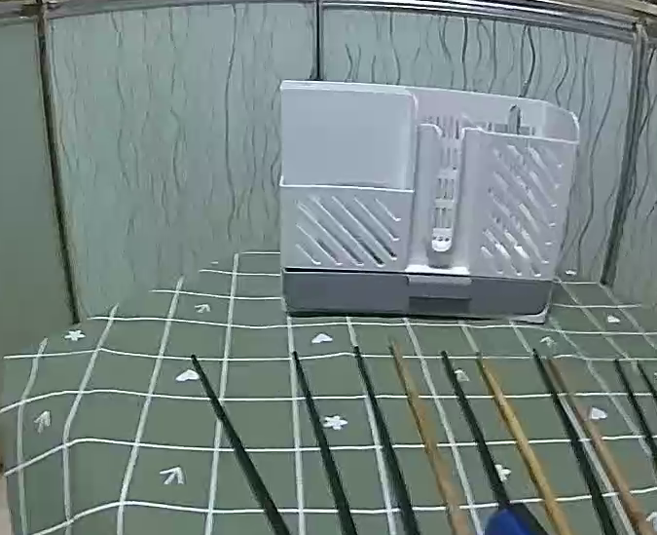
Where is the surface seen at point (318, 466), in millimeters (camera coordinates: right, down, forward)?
(-4, 114, 334)

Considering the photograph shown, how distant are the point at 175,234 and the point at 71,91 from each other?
29.8cm

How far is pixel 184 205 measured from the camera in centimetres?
93.3

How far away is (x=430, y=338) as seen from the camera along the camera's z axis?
1.558 ft

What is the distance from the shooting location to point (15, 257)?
34.16 inches

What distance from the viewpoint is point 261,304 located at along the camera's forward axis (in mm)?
513

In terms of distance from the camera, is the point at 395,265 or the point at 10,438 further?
the point at 395,265

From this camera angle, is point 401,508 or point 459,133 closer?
point 401,508

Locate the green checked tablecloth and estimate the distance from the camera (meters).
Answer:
[118, 485], 0.299 meters

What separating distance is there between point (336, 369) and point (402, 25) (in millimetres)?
542

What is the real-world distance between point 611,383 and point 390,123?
0.872ft

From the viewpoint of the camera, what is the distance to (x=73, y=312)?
1060 mm

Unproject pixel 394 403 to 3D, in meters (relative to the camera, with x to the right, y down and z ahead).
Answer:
(0.045, 0.090, 0.393)

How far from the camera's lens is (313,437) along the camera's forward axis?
0.36 meters

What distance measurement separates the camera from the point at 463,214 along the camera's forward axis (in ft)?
1.57

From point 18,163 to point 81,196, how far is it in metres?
0.14

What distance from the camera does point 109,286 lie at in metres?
1.02

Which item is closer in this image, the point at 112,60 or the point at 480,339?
the point at 480,339
